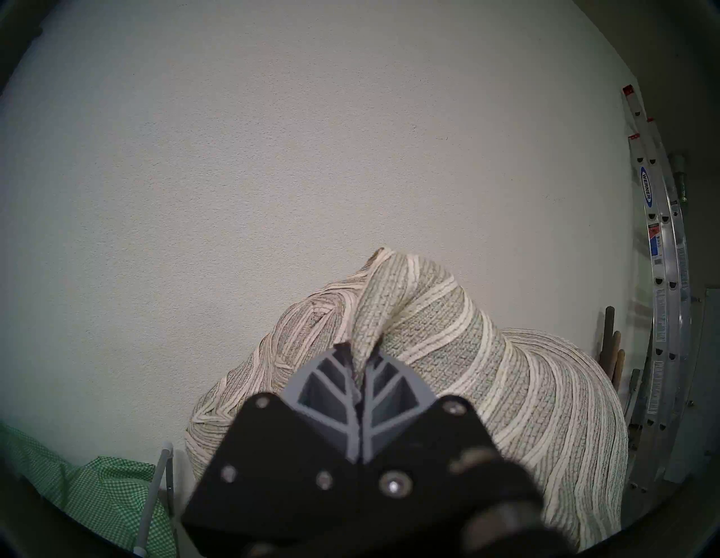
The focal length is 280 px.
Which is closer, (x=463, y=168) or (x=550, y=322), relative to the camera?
(x=463, y=168)

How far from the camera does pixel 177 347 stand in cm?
45.1

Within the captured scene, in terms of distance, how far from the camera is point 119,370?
1.354ft

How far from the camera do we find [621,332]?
1.009m

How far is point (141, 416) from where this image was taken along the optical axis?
1.388 feet

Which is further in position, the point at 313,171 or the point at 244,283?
the point at 313,171

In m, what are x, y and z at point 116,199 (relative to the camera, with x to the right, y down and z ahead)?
(-0.415, -0.129, 0.410)

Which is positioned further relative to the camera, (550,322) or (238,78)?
(550,322)

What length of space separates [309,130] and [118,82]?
38.7 centimetres

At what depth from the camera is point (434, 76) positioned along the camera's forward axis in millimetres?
636

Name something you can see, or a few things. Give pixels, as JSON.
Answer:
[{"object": "ladder", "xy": [658, 273]}]

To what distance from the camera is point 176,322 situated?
0.451 m

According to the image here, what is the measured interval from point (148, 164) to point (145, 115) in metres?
0.098

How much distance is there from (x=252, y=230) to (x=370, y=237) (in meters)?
0.237

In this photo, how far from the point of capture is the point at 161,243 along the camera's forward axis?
1.446ft

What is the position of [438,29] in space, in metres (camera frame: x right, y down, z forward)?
(0.225, -0.670, 0.644)

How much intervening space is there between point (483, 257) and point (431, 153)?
0.294 m

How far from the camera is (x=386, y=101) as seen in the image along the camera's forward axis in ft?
1.935
